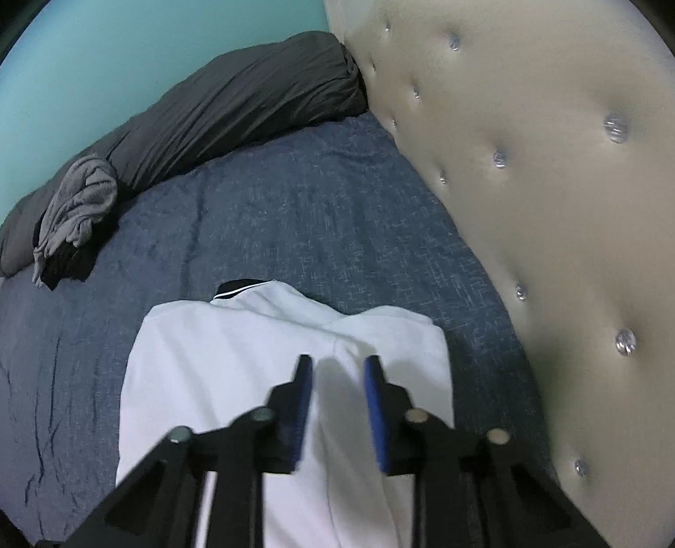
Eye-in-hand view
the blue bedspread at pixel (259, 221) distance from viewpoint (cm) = 44
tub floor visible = N
